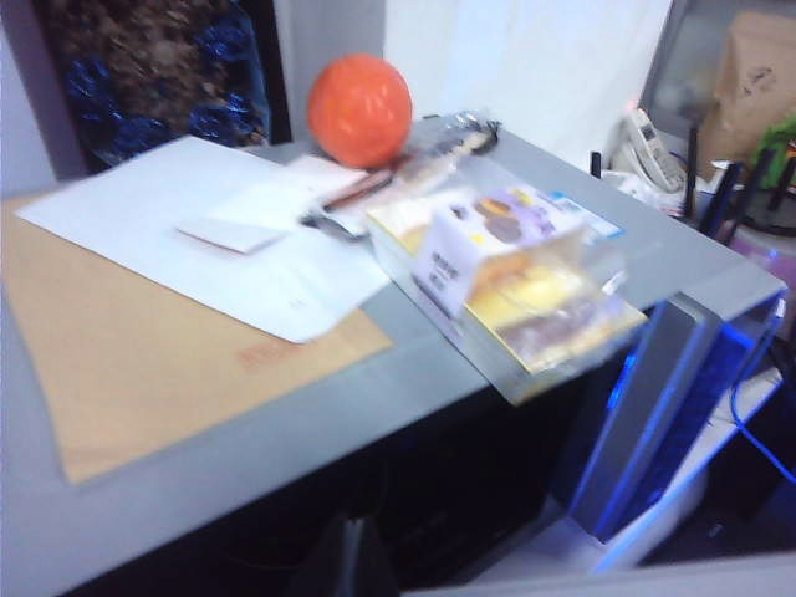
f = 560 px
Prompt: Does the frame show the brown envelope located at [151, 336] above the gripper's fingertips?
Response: yes

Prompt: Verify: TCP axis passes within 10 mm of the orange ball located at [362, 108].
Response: no

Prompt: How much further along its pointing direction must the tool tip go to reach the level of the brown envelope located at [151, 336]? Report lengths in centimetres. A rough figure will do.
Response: 16

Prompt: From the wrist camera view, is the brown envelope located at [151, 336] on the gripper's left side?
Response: yes

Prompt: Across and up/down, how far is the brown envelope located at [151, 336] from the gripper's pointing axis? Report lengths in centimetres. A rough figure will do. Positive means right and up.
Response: (-11, -7)

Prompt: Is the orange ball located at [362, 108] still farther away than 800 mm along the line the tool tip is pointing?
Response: no

